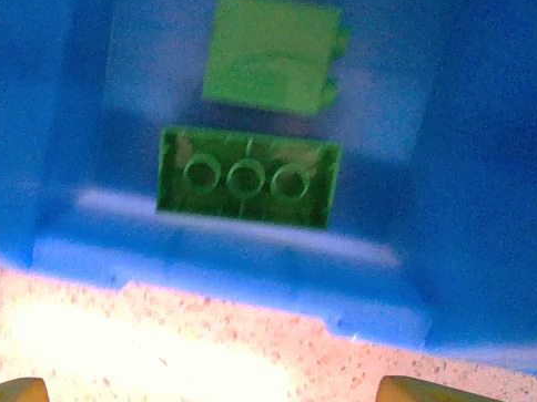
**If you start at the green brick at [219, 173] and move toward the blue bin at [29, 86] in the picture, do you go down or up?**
Up

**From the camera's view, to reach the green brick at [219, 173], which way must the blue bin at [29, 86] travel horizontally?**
Right

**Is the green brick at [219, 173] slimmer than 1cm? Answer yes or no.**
No

